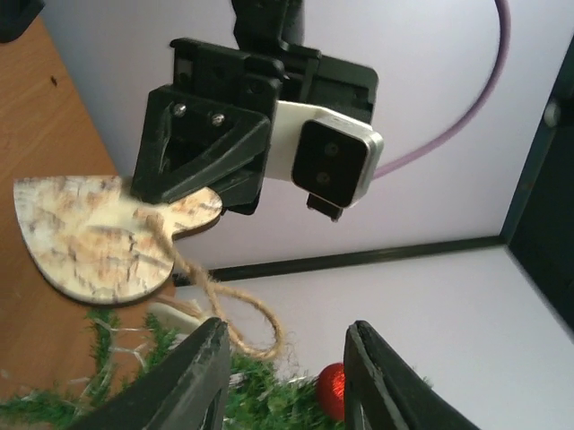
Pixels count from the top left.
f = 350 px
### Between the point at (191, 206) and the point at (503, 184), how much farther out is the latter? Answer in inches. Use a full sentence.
The offset in depth of the point at (503, 184) relative to the point at (191, 206) is 29.1 inches.

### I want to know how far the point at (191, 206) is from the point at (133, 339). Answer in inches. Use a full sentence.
Measured point to point, the point at (191, 206) and the point at (133, 339) are 12.9 inches apart.

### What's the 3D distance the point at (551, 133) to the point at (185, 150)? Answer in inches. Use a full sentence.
Measured point to point, the point at (551, 133) and the point at (185, 150) are 119.9 inches apart.

